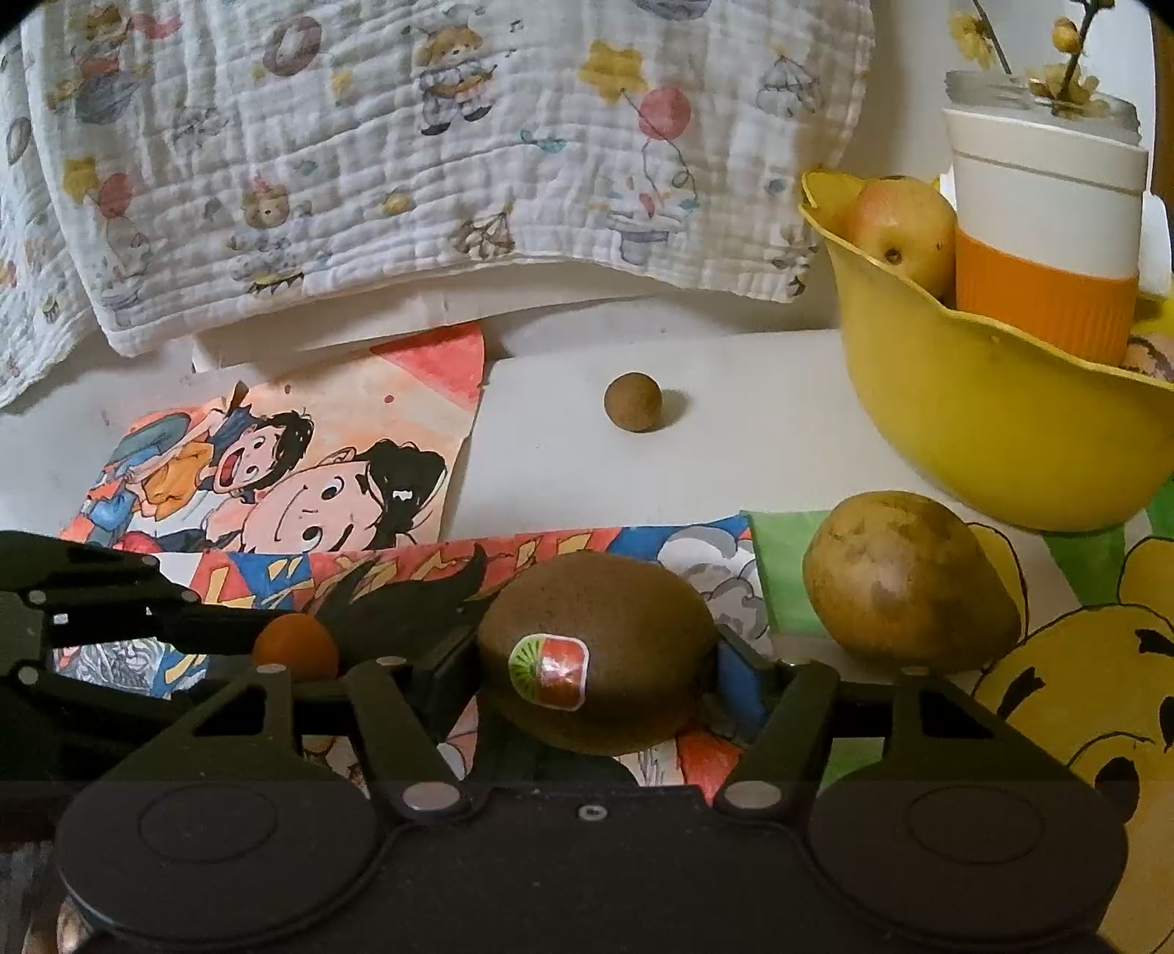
> If the robot visits the small nut located at (633, 401) first and then the pear, which way does it travel between them, right or left?
Right
> If this photo were printed on thin paper and viewed through the back against a light, would the small nut located at (633, 401) appear to the right or left of the apple?
Right
> In a camera coordinate system whose z axis points into the scene, would the kiwi sit at a higher z than the small nut located at (633, 401)?
No
> Trimming the picture from its left side, which would disappear sooner: the pear or the kiwi?
The kiwi
> Flicking between left and right images of a stereo camera here, which would appear to jump less: the small nut located at (633, 401) or the kiwi?
The small nut
> Viewing this photo on a small screen that starts at the top and scrolls down, which of the pear or the small nut located at (633, 401) comes into view last?
The pear
